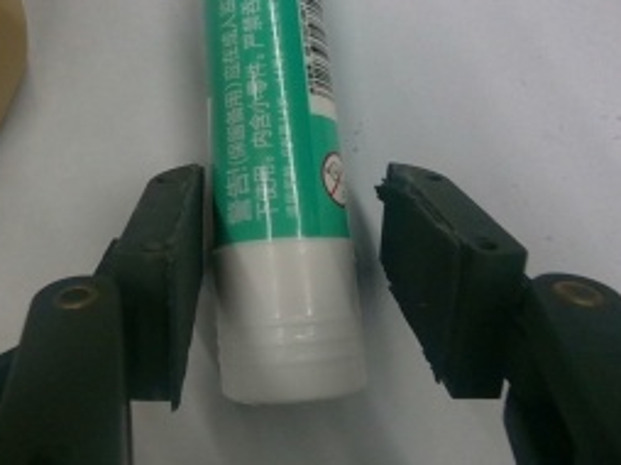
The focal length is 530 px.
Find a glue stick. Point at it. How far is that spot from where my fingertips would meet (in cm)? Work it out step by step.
Where the fingertips would meet: pixel (287, 206), depth ~ 11.2 cm
Glue stick: pixel (292, 360), depth ~ 8.2 cm
Forward = object depth - fingertip depth = 8.2 - 11.2 = -3.0 cm
Right of the fingertips ~ -0.2 cm
Down from the fingertips ~ 2.2 cm
Distance = sqrt(forward**2 + right**2 + down**2) = sqrt((-3.0)**2 + (-0.2)**2 + 2.2**2) = 3.7 cm
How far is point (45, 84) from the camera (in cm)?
11.6
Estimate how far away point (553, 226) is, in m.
0.12
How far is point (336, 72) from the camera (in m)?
0.12
